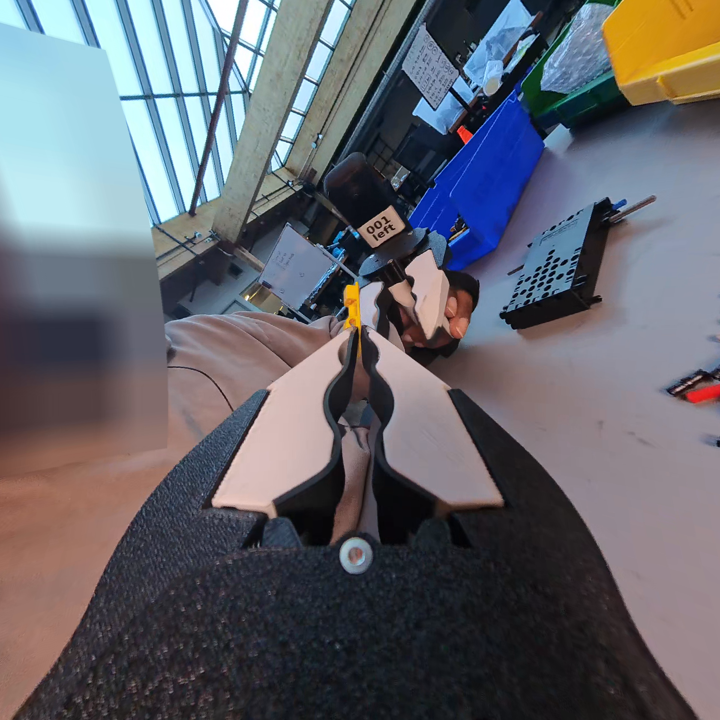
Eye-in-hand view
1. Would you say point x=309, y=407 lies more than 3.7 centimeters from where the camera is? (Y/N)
Y
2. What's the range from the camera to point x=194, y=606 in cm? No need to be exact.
5
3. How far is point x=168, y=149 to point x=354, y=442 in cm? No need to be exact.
664
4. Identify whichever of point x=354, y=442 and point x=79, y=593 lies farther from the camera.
point x=354, y=442
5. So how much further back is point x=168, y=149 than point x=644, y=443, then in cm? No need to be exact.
485
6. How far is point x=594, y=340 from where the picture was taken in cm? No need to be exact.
21
